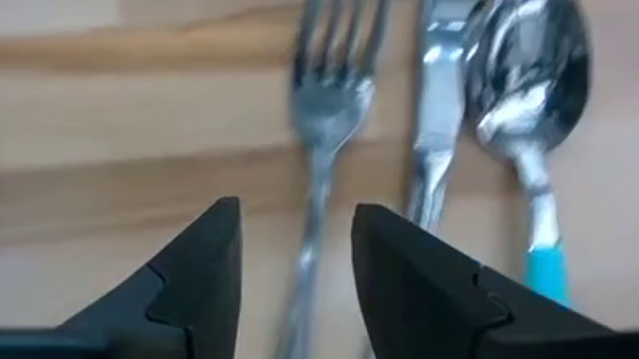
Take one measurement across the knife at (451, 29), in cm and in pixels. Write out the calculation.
Actual size ≈ 1.6 cm
Edges: (421, 23), (471, 33)
Size in pixels = √((471 - 421)² + (33 - 23)²) = 51 px
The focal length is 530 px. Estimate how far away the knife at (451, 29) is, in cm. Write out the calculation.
Depth = focal length · actual size / size in pixels = 530 · 1.6 / 51 = 16.6 cm
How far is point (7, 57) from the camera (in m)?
0.18
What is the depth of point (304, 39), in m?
0.18
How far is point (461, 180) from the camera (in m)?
0.18
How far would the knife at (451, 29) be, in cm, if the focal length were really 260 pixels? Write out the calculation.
Depth = focal length · actual size / size in pixels = 260 · 1.6 / 51 = 8.2 cm
